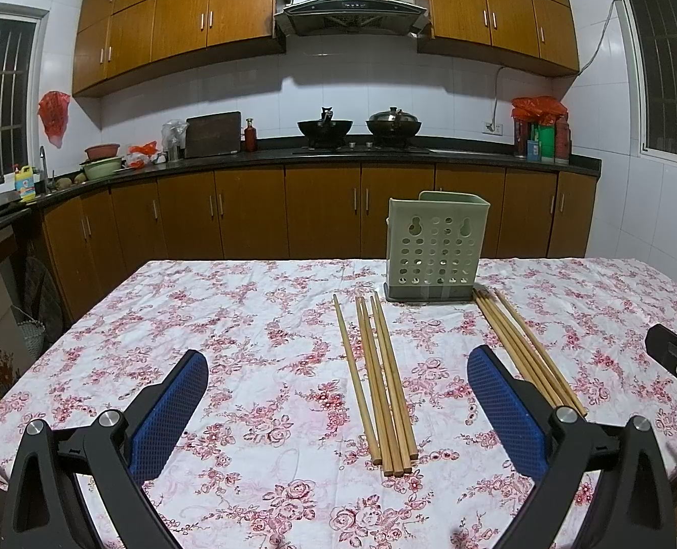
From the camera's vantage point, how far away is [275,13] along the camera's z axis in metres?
1.267

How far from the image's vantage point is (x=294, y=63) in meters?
1.735

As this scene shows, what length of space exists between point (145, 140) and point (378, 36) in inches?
74.16

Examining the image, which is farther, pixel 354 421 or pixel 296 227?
pixel 296 227

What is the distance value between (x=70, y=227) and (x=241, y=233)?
1.003 metres

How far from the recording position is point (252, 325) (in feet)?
1.250

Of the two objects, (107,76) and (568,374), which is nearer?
(568,374)

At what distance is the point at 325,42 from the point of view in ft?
5.489

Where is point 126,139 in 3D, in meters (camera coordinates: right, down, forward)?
(-1.691, -1.056, 1.900)

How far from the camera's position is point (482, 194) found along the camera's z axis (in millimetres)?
1523

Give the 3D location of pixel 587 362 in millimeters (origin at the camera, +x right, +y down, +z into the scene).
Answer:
(296, 109, 274)

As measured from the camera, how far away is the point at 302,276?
51.3 cm

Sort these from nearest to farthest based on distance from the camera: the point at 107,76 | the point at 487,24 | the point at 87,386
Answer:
the point at 87,386, the point at 487,24, the point at 107,76

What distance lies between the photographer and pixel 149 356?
308 millimetres

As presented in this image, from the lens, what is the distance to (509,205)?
1.541 metres

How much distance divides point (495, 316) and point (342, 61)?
200.3cm

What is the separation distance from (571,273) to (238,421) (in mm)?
625

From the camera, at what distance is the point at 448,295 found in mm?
429

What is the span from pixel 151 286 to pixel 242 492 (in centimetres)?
40.8

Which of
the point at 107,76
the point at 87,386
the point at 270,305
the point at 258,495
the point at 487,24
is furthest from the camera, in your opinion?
the point at 107,76

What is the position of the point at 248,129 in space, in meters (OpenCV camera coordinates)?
(-0.600, -0.958, 1.862)

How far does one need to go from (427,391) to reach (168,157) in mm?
2274

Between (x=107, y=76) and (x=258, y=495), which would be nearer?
(x=258, y=495)
